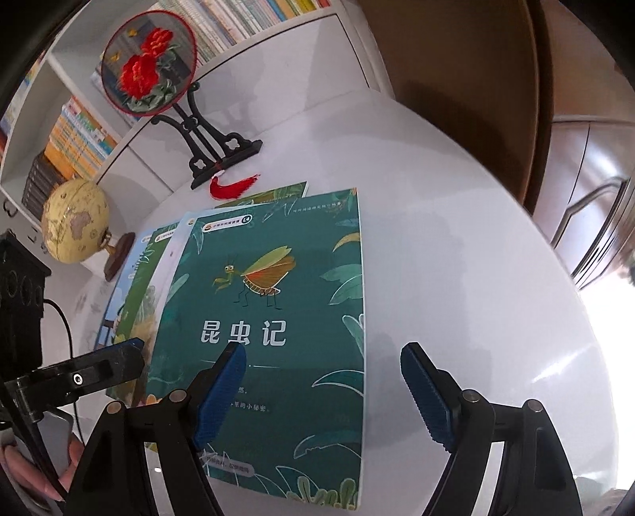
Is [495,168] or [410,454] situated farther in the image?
[495,168]

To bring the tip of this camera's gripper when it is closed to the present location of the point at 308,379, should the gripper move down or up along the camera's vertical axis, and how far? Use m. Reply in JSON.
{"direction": "down", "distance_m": 0.021}

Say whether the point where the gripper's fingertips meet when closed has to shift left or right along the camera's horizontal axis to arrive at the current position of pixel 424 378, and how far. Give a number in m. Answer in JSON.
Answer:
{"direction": "right", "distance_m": 0.041}

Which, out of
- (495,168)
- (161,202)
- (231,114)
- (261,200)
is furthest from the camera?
(161,202)

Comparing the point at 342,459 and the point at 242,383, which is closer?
the point at 342,459

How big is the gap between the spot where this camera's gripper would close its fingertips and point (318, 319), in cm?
2.6

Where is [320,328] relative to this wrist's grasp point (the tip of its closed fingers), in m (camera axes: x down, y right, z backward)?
(-0.008, -0.001, -0.019)

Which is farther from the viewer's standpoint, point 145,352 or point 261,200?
point 261,200

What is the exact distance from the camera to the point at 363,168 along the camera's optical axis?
228mm

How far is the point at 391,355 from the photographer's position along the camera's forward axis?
0.135 m

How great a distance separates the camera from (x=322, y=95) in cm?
37.2

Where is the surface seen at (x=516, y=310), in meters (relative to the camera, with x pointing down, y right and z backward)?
(0.018, 0.119, -0.112)

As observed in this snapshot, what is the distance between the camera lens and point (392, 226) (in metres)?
0.180

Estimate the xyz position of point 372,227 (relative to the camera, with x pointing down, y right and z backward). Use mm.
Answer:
(-43, 41, -187)

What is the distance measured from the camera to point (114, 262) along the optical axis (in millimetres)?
422

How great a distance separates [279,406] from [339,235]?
125mm

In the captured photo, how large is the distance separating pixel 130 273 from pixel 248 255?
0.232m

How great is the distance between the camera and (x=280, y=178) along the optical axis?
0.280 metres

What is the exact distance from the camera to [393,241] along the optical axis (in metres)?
0.173

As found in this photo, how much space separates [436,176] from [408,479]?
228mm

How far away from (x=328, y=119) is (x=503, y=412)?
0.408 metres

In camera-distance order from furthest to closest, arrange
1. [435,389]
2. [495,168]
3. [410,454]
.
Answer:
[495,168], [410,454], [435,389]

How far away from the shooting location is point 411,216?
0.177 m

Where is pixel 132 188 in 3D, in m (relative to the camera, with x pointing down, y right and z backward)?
(-0.226, -0.456, -0.433)

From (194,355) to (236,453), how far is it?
0.079m

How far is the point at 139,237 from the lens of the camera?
31.8 centimetres

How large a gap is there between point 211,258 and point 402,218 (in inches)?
6.50
